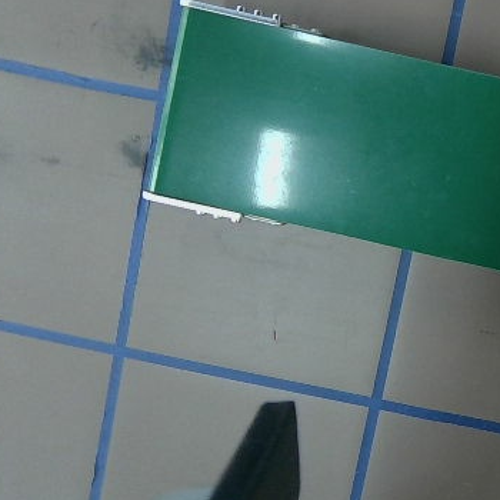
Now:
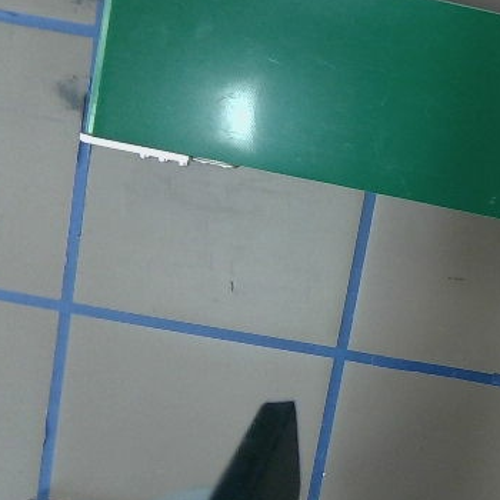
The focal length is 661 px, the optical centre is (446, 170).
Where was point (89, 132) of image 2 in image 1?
[150, 189]
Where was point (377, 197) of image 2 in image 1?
[413, 255]
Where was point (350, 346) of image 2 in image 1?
[385, 396]
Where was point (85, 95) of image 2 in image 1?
[146, 154]
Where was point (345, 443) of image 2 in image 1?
[377, 492]
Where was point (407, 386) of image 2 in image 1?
[439, 437]
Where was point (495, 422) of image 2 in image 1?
out of view
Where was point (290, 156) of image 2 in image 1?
[334, 215]
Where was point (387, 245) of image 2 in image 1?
[422, 298]
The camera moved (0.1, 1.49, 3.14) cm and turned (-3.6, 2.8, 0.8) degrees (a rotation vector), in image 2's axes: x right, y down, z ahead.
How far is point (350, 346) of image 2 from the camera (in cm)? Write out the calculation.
Same point in image 1: (385, 396)
Lens distortion: small
Without the rotation = (385, 396) rotated by (3.6, -2.8, -0.8) degrees = (357, 353)
Parallax in x = 357 - 350 = 7 px, too small to triangulate
Depth ~ 58.5 cm
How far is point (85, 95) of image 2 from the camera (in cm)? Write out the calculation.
Same point in image 1: (146, 154)
Lens distortion: small
Without the rotation = (146, 154) rotated by (3.6, -2.8, -0.8) degrees = (105, 116)
Parallax in y = 116 - 95 = 21 px
Pixels from centre = 116 - 170 = -54 px
Depth = (focal length * move down - pixels from centre * move ahead) / parallax = (661 * 1.49 - (-54) * 3.14) / 21 = (984.89 - (-169.56)) / 21 = 1154.45 / 21 = 55.0 cm
